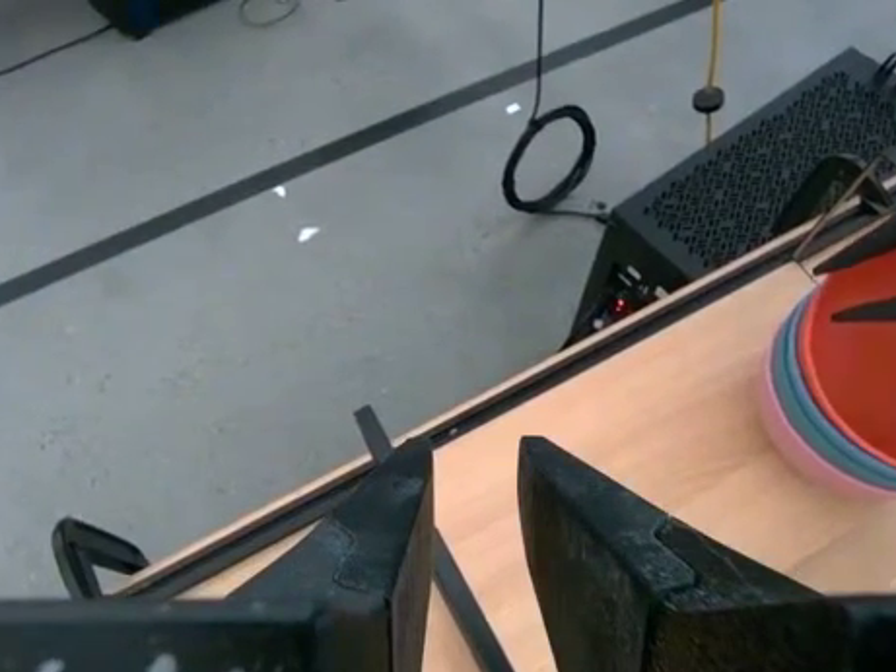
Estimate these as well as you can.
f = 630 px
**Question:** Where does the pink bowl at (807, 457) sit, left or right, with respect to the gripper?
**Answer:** Right

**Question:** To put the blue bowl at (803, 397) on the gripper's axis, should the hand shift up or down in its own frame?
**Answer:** Down

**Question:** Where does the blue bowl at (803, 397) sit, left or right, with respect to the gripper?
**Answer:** Right

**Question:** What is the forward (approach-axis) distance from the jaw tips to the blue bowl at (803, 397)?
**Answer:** 26.1 cm

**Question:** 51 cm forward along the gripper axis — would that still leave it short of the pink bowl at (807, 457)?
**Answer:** No

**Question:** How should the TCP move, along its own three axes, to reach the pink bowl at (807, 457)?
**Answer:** Right: 23.9 cm, down: 14.8 cm, forward: 26.9 cm

